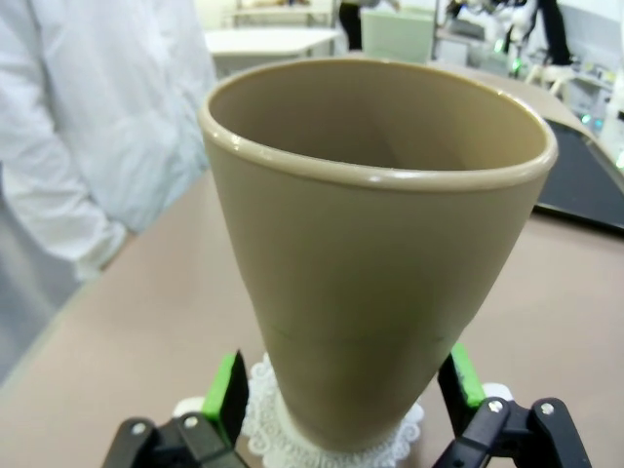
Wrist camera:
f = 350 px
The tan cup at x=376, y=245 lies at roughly 5.2 cm from the camera.
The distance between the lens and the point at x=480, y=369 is 19.1 cm.
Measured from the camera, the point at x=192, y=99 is 54.6 cm away.
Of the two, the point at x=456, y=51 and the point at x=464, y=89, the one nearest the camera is the point at x=464, y=89.
